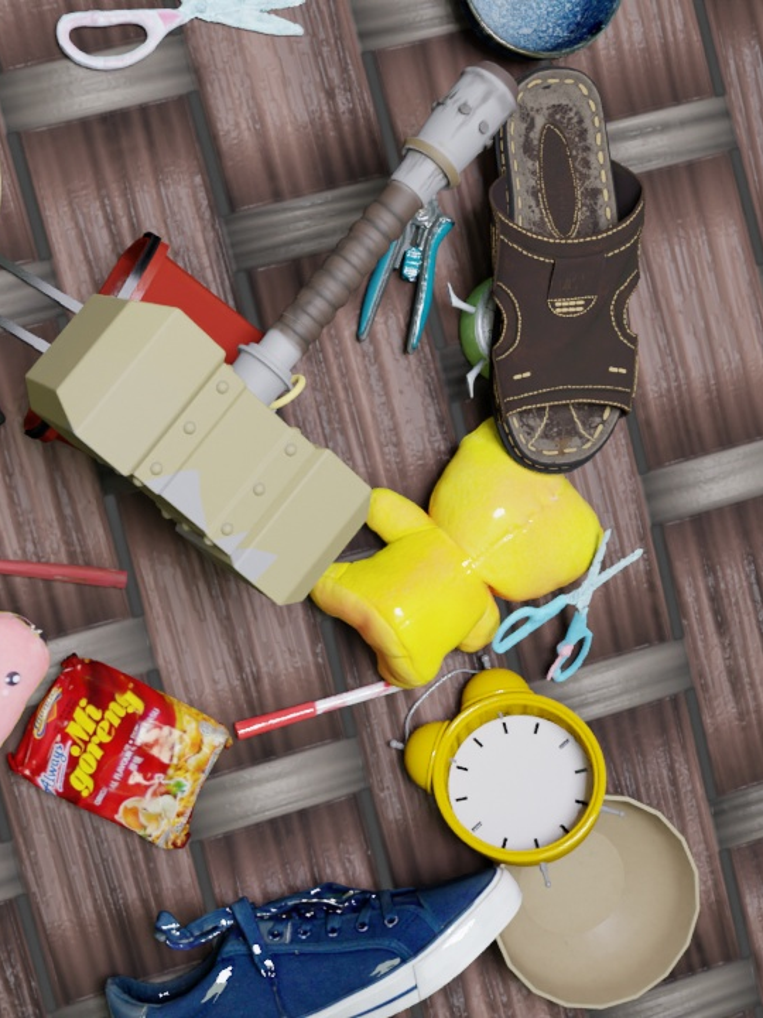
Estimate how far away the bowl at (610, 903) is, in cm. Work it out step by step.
Opposite edges: (607, 795), (605, 1009)
Actual size parallel to the image plane ≈ 15.3 cm
Size in the image = √((607 - 605)² + (1009 - 795)²) = 214 px
Focal length ≈ 1300 px
Depth = focal length × actual size / size in the image = 1300 × 15.3 / 214 = 92.9 cm
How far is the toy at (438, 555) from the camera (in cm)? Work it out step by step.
Opposite edges: (353, 628), (564, 476)
Actual size parallel to the image plane ≈ 17.6 cm
Size in the image = √((564 - 353)² + (628 - 476)²) = 260 px
Depth = focal length × actual size / size in the image = 1300 × 17.6 / 260 = 88.0 cm
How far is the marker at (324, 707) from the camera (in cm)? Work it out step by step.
Opposite edges: (235, 733), (390, 684)
Actual size parallel to the image plane ≈ 11.4 cm
Size in the image = √((390 - 235)² + (733 - 684)²) = 163 px
Depth = focal length × actual size / size in the image = 1300 × 11.4 / 163 = 90.9 cm
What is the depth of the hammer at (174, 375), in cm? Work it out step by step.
Opposite edges: (498, 68), (153, 503)
Actual size parallel to the image plane ≈ 32.2 cm
Size in the image = √((498 - 153)² + (503 - 68)²) = 555 px
Depth = focal length × actual size / size in the image = 1300 × 32.2 / 555 = 75.4 cm
